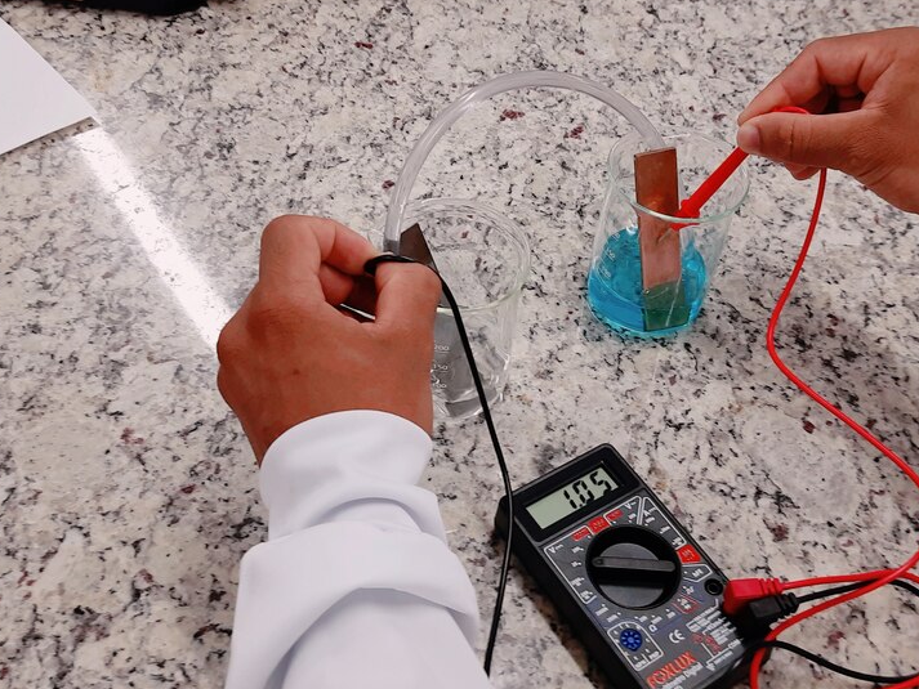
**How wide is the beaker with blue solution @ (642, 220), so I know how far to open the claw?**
Probably around 0.056 m.

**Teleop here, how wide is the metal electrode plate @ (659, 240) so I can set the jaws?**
About 0.018 m across.

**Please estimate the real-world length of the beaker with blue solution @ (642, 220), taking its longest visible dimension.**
Roughly 0.096 m at its longest.

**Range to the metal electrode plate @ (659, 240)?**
It's roughly 0.489 m from the lens.

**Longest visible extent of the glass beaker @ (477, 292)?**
0.094 m, roughly.

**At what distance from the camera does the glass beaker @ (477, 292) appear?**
Roughly 0.507 m.

